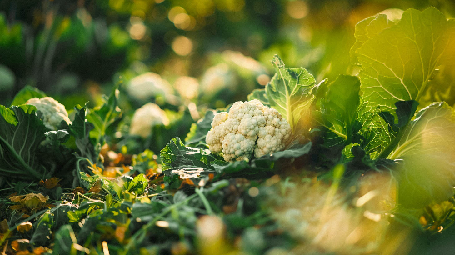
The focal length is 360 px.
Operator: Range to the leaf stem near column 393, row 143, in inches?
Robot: 24.8
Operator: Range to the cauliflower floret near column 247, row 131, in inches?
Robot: 25.1
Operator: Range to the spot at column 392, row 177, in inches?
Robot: 22.8
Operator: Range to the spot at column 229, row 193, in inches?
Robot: 21.2
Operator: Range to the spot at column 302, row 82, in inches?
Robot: 25.3
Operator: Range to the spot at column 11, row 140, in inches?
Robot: 27.2
